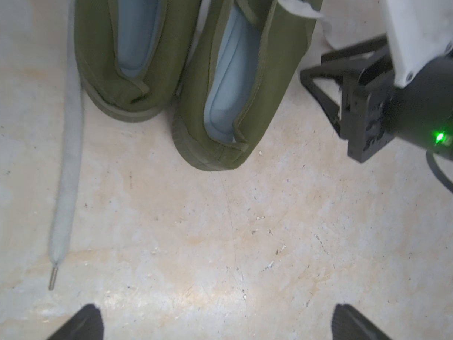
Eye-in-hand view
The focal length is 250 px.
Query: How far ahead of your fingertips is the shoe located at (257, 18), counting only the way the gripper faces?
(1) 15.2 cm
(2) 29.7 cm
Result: 1
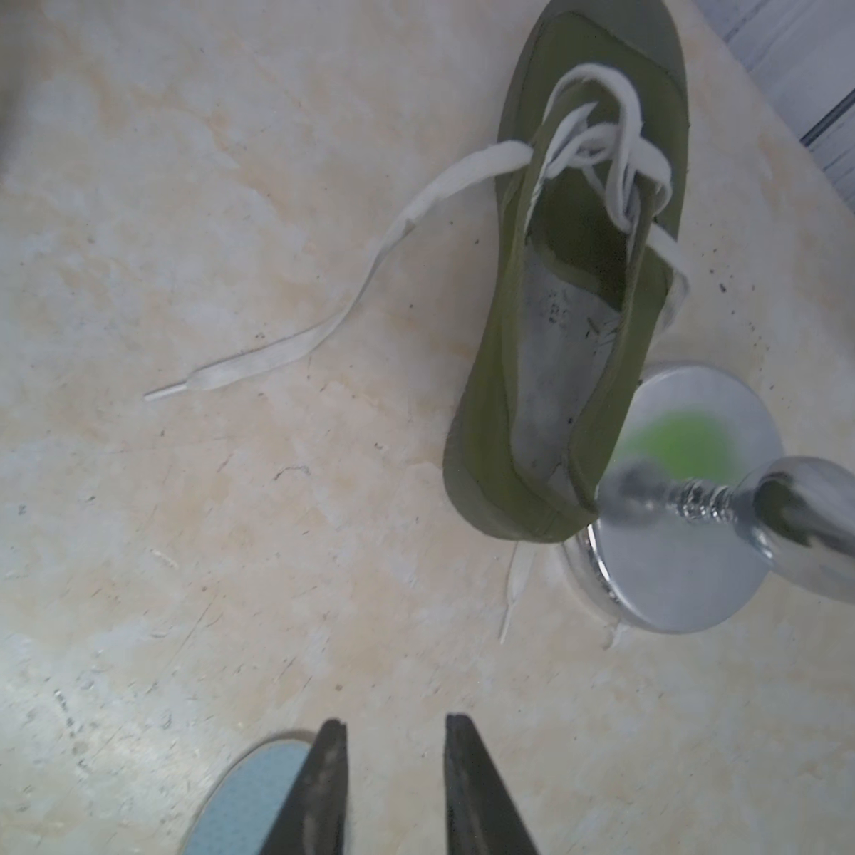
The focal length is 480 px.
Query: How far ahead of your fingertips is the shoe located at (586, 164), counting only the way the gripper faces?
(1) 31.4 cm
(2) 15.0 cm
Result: 2
